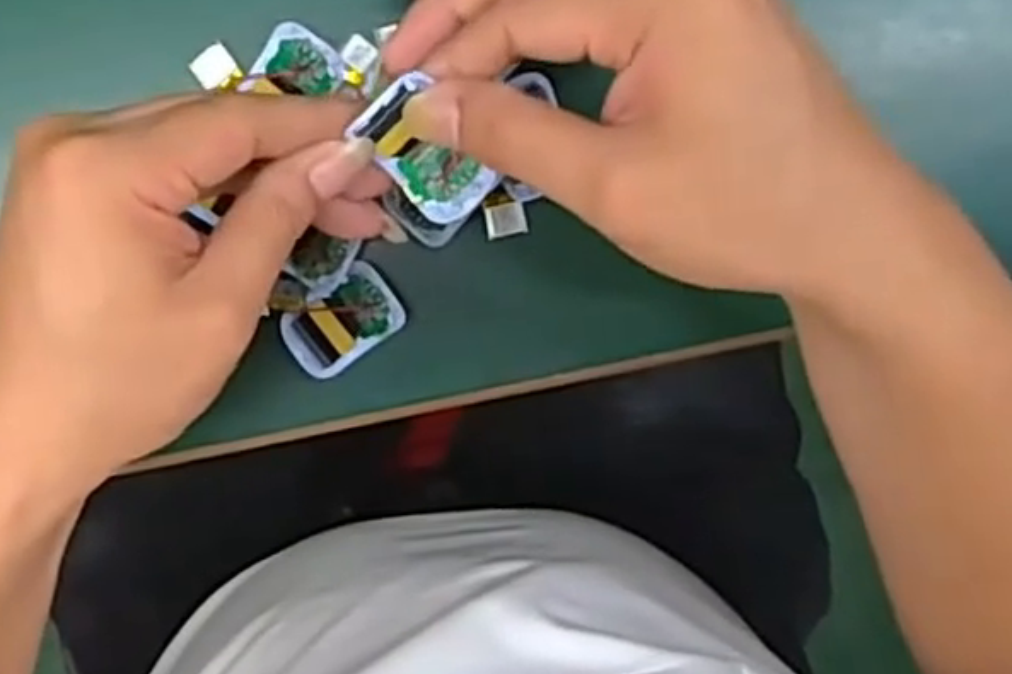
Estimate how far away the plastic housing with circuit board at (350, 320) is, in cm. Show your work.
Endpoints: (290, 356), (393, 286)
True size ~ 4.6 cm
Size in the image = sqrt((393 - 290)**2 + (356 - 286)**2) = 125 px
Focal length ~ 1150 px
Distance = focal length * true size / size in the image = 1150 * 4.6 / 125 = 42.3 cm
